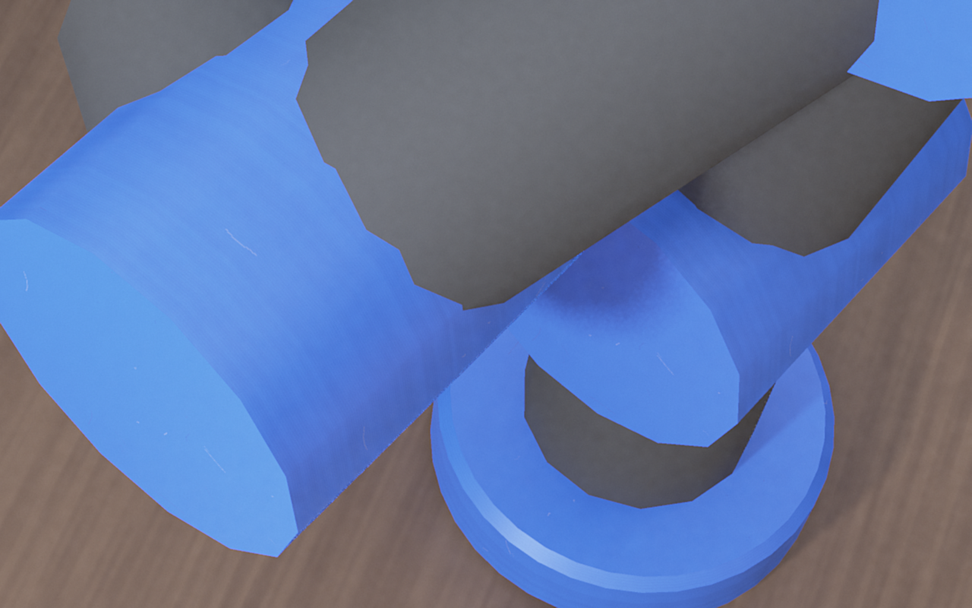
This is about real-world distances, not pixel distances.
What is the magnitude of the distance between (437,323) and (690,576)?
0.278m

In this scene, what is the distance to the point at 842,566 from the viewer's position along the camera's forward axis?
0.894m

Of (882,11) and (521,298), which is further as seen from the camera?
(521,298)

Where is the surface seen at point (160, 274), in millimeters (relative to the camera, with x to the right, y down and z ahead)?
(-71, -6, 563)

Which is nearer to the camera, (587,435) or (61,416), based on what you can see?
(587,435)

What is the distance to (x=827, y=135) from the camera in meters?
0.640

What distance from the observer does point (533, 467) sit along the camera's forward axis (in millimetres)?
861

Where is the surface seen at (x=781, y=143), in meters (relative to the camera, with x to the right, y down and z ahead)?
(0.075, -0.041, 0.650)

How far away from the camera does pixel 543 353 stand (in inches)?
30.38

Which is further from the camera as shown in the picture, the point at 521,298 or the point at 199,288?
the point at 521,298

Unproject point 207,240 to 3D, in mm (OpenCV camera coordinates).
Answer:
(-62, -14, 568)

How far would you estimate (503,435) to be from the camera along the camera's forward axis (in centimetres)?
86.6

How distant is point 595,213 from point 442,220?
35 mm

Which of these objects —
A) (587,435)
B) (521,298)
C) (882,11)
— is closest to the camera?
(882,11)

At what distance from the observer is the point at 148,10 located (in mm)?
612

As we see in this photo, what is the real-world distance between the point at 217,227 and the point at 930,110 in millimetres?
185

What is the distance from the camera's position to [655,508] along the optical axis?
85.9 cm

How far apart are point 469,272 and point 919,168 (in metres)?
0.196

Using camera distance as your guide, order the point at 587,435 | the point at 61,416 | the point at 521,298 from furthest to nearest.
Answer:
the point at 61,416, the point at 587,435, the point at 521,298

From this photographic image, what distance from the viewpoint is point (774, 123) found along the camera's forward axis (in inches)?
23.15

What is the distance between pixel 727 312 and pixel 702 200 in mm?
31

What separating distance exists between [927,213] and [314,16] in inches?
9.12

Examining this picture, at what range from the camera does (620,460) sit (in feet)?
2.729
